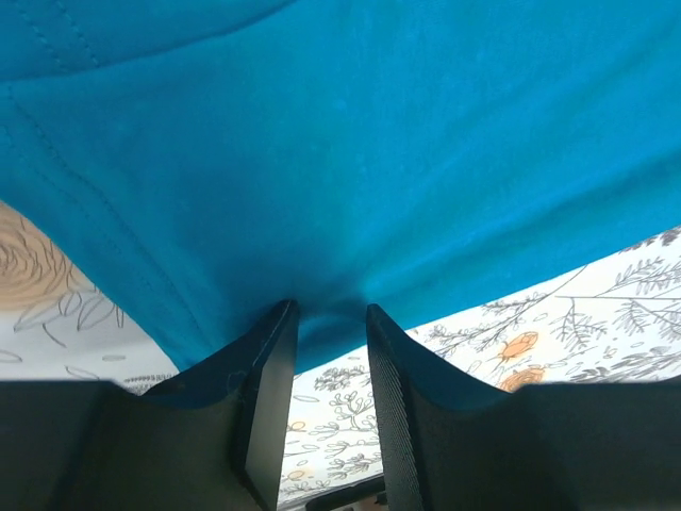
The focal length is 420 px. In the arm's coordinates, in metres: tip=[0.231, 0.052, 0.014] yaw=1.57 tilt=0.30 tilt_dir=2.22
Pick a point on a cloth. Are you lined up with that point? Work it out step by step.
Cloth: pixel (421, 159)
Going straight down, the gripper lands at: (327, 307)
Offset right in the picture ≈ 0.029 m
Offset up in the picture ≈ 0.054 m
Picture right, in the arm's axes = (cos(yaw), sin(yaw)) = (cos(1.57), sin(1.57)) = (0.001, 1.000)
Picture up, in the arm's axes = (-sin(yaw), cos(yaw)) = (-1.000, 0.001)
Move = offset right × picture right + offset up × picture up = 0.029 × (0.001, 1.000) + 0.054 × (-1.000, 0.001) = (-0.054, 0.029) m
New position = tip + move = (0.231, 0.052) + (-0.054, 0.029) = (0.177, 0.081) m
Length of the move = √((-0.054)² + 0.029²) = 0.061 m
Lined up (within 0.02 m)? 0.061 ≥ 0.02, so no
